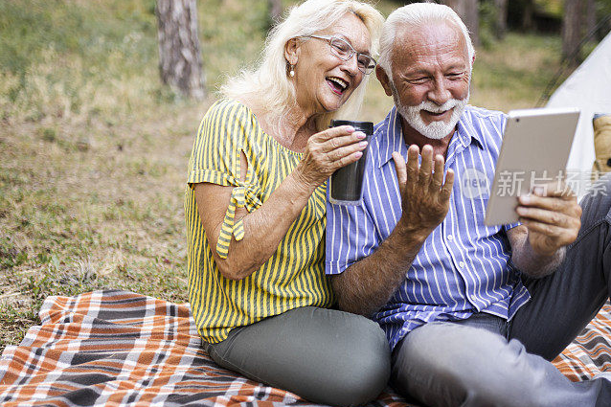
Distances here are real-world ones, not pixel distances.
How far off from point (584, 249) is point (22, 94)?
623 cm

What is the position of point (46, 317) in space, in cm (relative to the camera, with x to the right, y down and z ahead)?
(-130, 57, 296)

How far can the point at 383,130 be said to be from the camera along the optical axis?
2568mm

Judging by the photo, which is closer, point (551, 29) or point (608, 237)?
point (608, 237)

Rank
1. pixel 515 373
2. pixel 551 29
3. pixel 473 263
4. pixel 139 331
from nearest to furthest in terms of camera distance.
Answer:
pixel 515 373
pixel 473 263
pixel 139 331
pixel 551 29

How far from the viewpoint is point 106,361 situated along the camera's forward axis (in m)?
2.60

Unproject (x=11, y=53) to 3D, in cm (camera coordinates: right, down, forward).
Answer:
(-390, -199, 770)

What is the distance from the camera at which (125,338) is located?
2873mm

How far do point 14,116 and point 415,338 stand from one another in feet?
17.8

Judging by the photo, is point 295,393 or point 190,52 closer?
point 295,393

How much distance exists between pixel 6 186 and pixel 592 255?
4.19 m

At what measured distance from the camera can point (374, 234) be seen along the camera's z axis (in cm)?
235

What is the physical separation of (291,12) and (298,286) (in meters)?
1.14

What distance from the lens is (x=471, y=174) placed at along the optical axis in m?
2.46

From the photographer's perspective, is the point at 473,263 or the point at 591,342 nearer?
the point at 473,263

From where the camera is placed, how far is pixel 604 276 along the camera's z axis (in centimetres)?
224

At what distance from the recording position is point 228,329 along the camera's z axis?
2404mm

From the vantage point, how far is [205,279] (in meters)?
2.42

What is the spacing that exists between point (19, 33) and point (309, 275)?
8.07 meters

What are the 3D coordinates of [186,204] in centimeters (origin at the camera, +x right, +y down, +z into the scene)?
(-50, 0, 249)

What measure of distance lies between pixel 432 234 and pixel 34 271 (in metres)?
2.40

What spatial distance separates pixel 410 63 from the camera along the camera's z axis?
2.38 m

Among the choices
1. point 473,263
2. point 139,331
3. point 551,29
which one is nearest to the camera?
point 473,263
